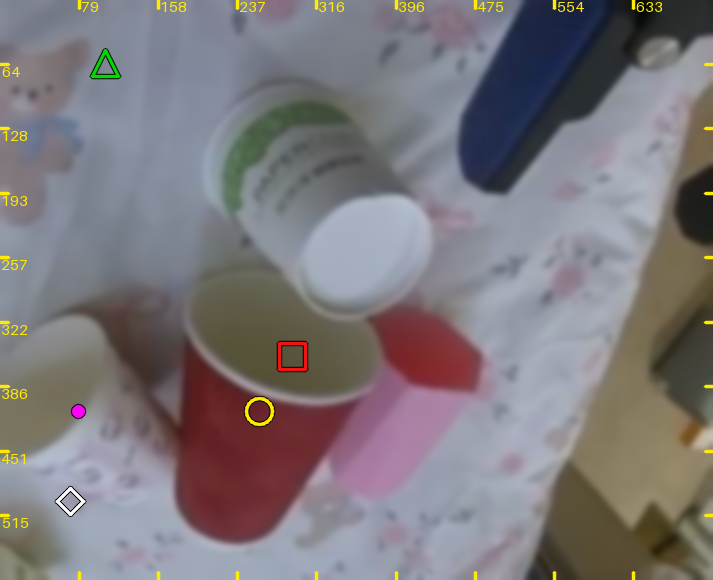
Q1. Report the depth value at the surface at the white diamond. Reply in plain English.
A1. Seen from the camera, the surface at the white diamond lies at a depth of 31.2 cm.

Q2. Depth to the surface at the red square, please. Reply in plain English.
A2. Relative to the camera, the surface at the red square sits at a depth of 25.8 cm.

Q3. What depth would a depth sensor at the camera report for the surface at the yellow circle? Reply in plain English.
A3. Measured from the camera, the surface at the yellow circle is 24.1 cm away.

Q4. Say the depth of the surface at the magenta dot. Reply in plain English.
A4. The depth of the surface at the magenta dot is 23.7 cm.

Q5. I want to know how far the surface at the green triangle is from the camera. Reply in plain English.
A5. The surface at the green triangle appears at a camera distance of 21.3 cm.

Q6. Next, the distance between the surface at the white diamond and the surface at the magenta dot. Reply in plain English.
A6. The surface at the white diamond and the surface at the magenta dot are 11.0 cm apart.

